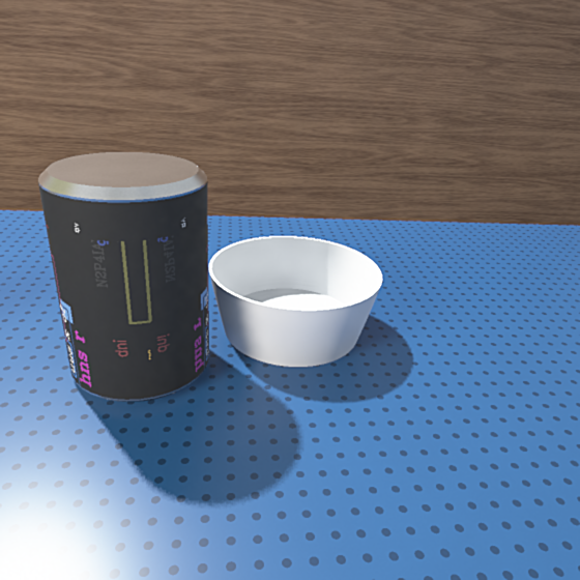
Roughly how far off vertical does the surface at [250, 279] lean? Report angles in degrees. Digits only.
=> 13
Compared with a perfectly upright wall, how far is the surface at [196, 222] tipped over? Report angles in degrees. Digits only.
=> 0
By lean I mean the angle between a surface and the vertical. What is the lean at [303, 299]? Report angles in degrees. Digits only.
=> 90
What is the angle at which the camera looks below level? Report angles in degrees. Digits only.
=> 27
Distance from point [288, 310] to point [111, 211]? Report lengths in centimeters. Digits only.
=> 10.1
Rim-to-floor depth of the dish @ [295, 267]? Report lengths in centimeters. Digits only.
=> 3.7
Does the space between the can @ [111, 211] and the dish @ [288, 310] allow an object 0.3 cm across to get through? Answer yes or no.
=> Yes
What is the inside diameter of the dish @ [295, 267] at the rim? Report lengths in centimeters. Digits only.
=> 10.3
